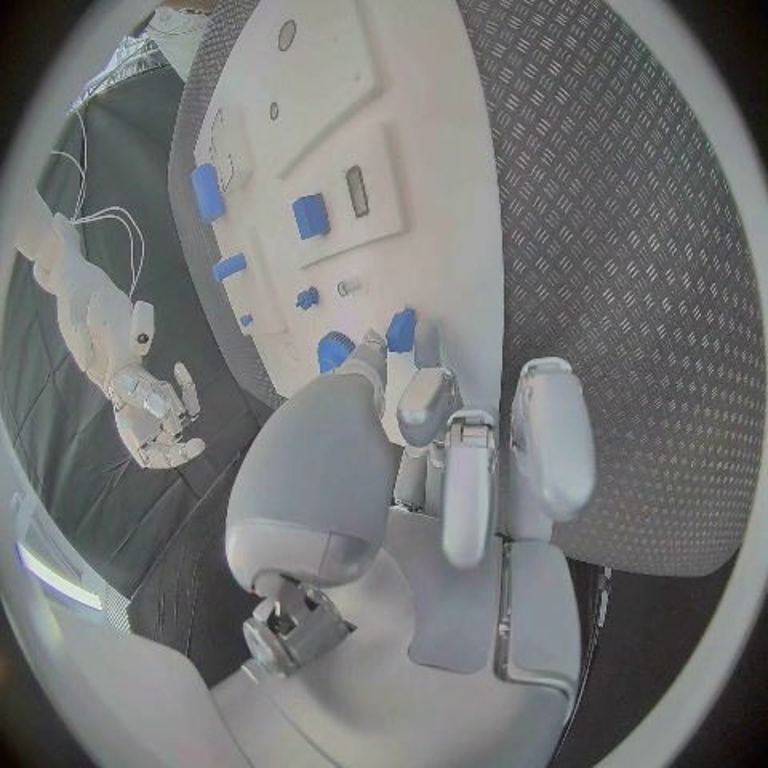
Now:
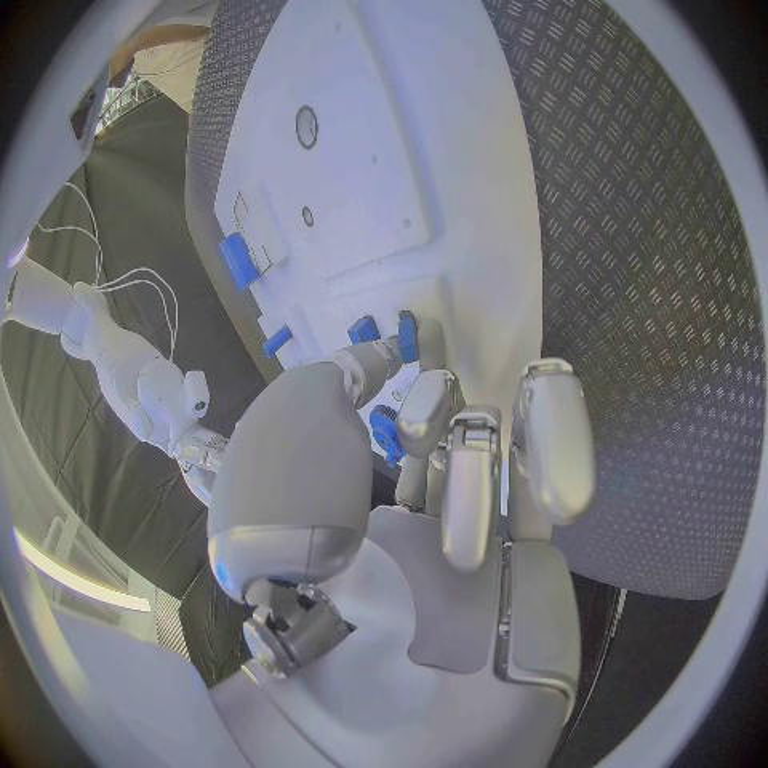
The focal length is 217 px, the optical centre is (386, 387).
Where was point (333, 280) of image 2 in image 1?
[289, 178]
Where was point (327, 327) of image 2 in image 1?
[279, 241]
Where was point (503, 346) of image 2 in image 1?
[456, 190]
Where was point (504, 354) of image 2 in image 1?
[459, 200]
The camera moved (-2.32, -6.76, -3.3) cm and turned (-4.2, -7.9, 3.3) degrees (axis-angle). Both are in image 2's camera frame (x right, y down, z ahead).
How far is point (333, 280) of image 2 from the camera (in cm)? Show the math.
Same point in image 1: (289, 178)
Lens distortion: too large to triangulate
Depth ≈ 16.2 cm
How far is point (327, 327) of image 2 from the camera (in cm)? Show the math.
Same point in image 1: (279, 241)
Lens distortion: too large to triangulate
Depth ≈ 20.7 cm
